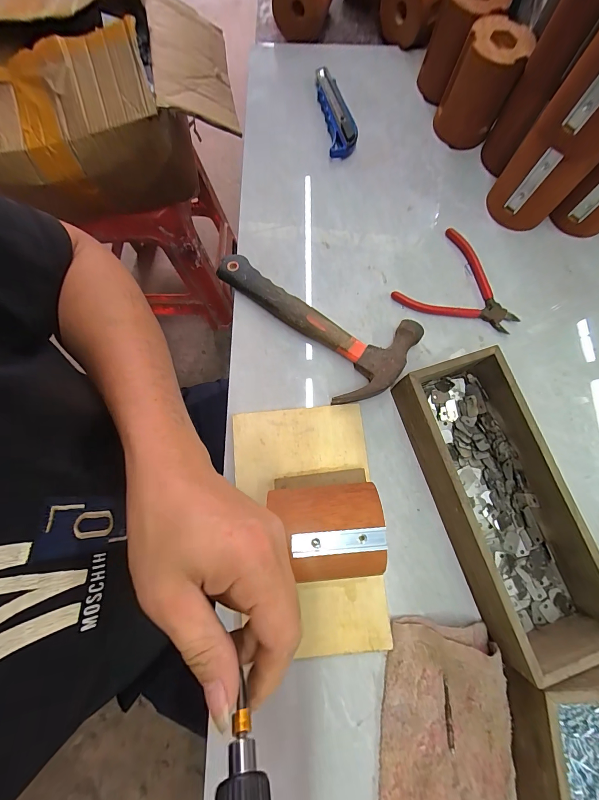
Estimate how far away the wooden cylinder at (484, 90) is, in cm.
42.5
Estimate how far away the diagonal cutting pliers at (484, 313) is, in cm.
40.3
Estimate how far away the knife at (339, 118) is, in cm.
45.3
